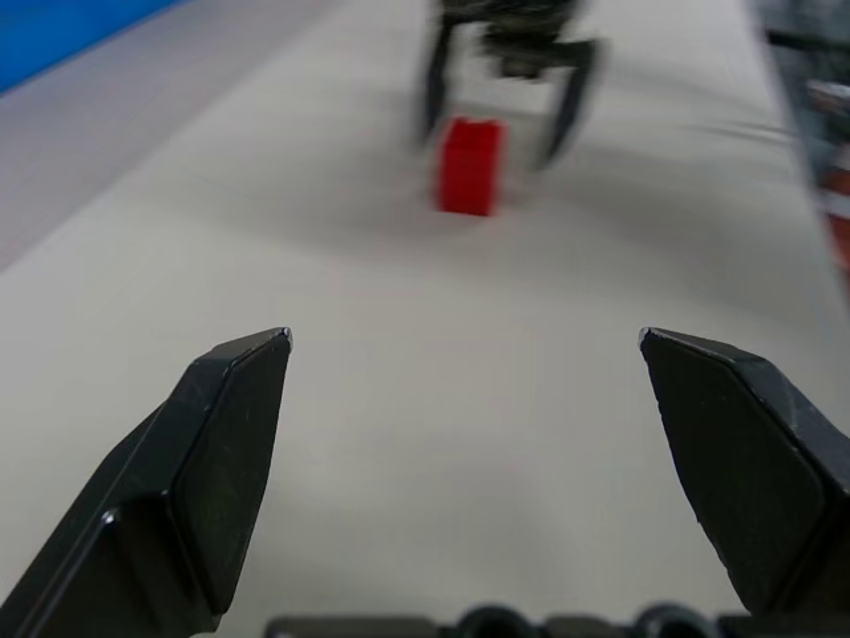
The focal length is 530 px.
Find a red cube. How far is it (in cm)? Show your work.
Pixel: (468, 172)
Edge pixels: (463, 212), (473, 122)
Size in pixels = √((473 - 463)² + (212 - 122)²) = 91 px
Real size ≈ 4.5 cm
Depth = focal length × real size / size in pixels = 530 × 4.5 / 91 = 26.2 cm
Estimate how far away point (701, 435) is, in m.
0.082
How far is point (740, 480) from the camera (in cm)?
7.2
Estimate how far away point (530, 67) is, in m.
0.295
